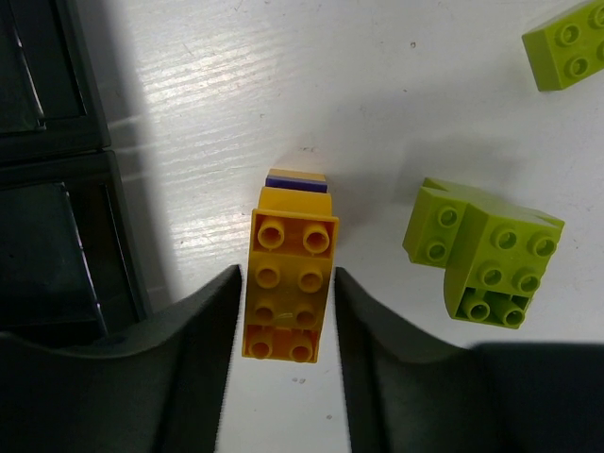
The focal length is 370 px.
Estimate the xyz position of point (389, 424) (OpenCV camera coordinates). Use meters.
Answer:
(0.015, 0.033, 0.061)

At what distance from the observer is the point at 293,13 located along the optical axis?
0.186m

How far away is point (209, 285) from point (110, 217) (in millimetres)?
100

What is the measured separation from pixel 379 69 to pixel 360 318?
15.0cm

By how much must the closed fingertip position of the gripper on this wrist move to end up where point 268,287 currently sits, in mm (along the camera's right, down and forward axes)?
(-6, 4, -13)

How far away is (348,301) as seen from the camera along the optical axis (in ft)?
0.347

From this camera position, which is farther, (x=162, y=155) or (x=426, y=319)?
(x=426, y=319)

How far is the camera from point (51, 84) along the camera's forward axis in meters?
0.162

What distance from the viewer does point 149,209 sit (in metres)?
0.220

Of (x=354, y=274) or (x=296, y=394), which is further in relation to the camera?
(x=296, y=394)

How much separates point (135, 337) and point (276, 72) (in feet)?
0.521

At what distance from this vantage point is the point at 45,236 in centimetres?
22.3

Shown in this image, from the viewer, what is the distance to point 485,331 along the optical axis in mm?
246

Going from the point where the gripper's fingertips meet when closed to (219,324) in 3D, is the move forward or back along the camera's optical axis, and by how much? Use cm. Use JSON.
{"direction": "back", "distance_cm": 3.3}

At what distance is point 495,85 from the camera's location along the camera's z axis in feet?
0.644

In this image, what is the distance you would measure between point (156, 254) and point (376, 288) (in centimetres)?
14.0

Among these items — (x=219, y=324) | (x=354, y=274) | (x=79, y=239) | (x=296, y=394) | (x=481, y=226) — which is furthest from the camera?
(x=296, y=394)

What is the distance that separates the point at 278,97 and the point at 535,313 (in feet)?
0.701

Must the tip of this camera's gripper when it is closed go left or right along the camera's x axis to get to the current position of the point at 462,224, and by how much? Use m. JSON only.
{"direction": "right", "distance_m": 0.075}

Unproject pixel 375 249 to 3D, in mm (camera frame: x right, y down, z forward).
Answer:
(46, 13, 227)

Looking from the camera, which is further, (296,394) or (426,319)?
(296,394)

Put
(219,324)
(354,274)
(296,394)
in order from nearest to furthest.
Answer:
(219,324)
(354,274)
(296,394)

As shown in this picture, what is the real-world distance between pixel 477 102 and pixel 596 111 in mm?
66

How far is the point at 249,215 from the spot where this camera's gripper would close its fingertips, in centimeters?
8.0

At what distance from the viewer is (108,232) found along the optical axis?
189 millimetres

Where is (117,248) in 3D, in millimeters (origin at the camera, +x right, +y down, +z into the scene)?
(-97, 10, 194)

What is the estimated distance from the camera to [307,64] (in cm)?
19.4
